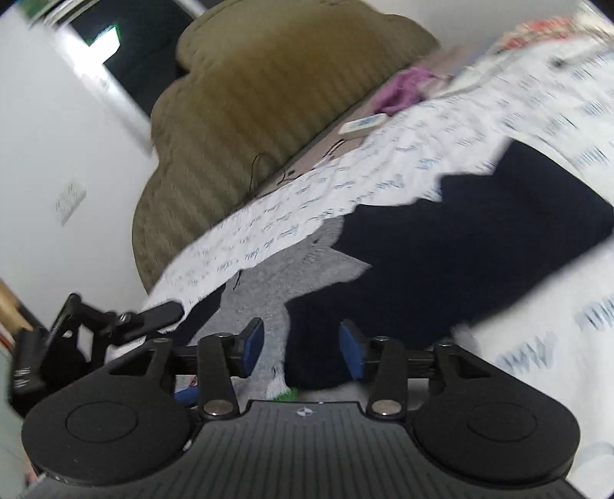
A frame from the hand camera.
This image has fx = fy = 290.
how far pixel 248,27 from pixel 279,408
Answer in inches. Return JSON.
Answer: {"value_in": 53}
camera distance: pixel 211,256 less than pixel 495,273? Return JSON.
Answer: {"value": false}
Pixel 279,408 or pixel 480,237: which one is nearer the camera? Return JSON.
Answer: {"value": "pixel 279,408"}
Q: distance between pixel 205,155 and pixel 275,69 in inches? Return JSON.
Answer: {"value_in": 18}
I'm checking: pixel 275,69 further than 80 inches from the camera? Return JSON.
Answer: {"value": false}
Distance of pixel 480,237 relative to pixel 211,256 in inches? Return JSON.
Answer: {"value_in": 22}
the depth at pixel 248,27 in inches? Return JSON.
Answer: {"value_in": 36}
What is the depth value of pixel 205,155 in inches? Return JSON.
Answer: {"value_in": 38}
